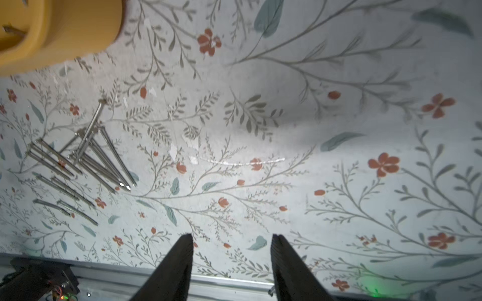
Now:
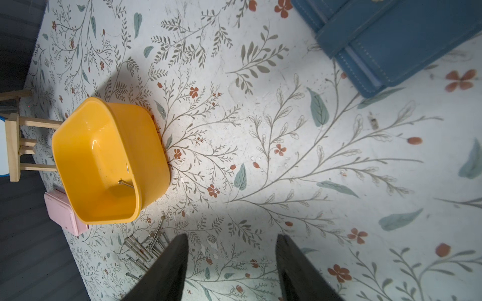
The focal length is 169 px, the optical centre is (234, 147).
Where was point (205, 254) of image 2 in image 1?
[176, 159]
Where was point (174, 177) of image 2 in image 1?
[130, 18]
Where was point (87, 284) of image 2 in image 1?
out of view
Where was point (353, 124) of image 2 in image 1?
out of view
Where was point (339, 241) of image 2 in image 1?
[401, 119]
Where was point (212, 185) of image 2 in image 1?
[207, 31]
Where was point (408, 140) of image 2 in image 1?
out of view
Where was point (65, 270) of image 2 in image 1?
out of view
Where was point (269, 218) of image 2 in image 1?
[301, 89]
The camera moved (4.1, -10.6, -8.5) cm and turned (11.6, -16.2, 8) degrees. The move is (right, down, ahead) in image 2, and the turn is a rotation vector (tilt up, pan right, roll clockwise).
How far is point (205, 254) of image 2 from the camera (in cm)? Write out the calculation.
Match in image 1: (176, 159)
Lens distortion: small, but non-square pixels can throw off triangulation
Estimated depth ≈ 27.1 cm
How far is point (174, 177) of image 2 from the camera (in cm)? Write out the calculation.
Match in image 1: (130, 18)
Lens distortion: small, but non-square pixels can throw off triangulation
Estimated depth ≈ 27.1 cm
